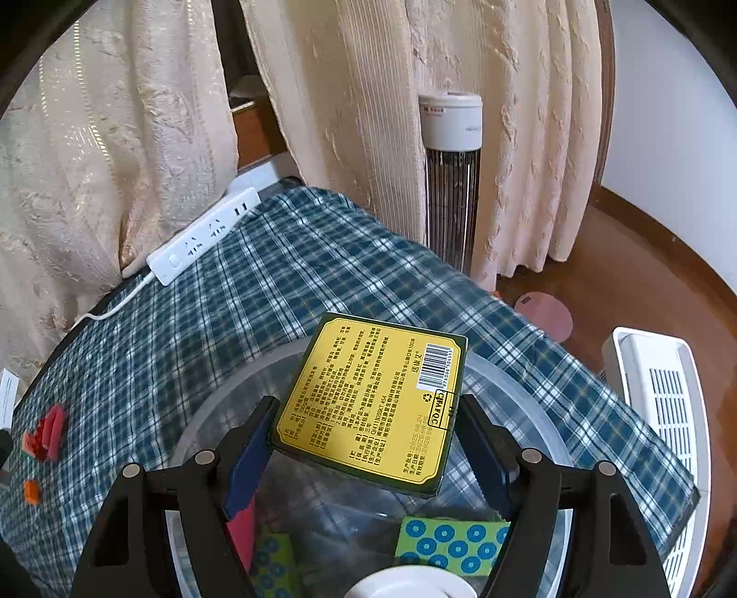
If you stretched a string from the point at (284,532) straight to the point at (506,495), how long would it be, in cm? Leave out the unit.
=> 12.7
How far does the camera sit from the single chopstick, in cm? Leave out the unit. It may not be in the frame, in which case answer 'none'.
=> none
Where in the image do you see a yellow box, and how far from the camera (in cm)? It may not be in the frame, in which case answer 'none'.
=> (373,400), 9.9cm
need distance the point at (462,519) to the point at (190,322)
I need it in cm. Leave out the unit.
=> 28.7
